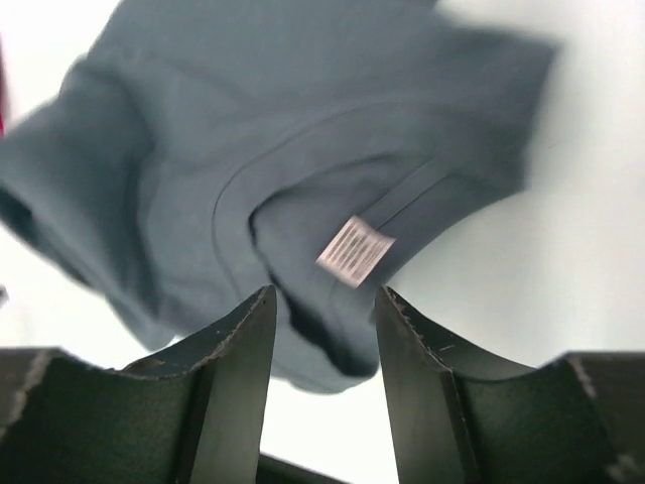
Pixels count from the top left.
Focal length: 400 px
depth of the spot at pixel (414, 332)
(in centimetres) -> 9.5 centimetres
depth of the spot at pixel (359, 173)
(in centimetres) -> 18.9 centimetres
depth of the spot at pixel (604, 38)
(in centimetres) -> 16.4 centimetres
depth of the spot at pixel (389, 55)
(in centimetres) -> 19.0 centimetres
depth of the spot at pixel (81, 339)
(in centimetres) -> 47.5 centimetres
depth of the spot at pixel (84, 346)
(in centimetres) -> 47.3 centimetres
